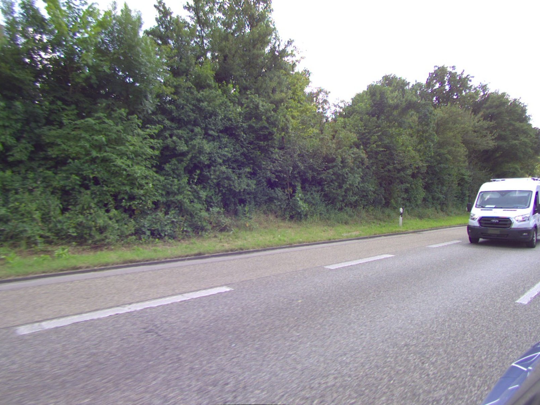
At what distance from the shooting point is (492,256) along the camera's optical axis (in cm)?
980

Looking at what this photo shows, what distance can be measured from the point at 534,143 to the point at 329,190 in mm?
37928

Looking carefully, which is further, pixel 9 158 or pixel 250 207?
pixel 250 207

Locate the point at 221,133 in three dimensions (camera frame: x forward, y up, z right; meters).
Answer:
(14.08, 2.81, -2.07)

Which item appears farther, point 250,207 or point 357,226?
point 357,226

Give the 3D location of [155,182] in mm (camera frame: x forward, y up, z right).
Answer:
(11075, 657, -3845)

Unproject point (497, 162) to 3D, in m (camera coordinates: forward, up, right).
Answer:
(48.37, 5.41, 31.70)

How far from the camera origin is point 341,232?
49.6ft

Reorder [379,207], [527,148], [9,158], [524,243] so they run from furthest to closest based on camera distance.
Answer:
1. [527,148]
2. [379,207]
3. [524,243]
4. [9,158]

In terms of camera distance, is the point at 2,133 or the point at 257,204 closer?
the point at 2,133

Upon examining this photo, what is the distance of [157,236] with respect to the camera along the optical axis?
1063 cm

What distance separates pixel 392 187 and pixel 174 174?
19.1 m

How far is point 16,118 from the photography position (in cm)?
920

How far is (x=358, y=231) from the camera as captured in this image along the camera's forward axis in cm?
1594

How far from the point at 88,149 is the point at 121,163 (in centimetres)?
111

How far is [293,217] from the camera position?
16524mm

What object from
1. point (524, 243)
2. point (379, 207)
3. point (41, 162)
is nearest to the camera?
point (41, 162)

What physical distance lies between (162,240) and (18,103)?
5364 millimetres

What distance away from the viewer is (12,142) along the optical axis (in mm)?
9190

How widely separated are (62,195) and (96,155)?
151cm

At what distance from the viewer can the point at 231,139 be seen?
565 inches

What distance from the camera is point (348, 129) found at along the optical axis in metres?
22.7

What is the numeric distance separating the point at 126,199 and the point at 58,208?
6.42ft
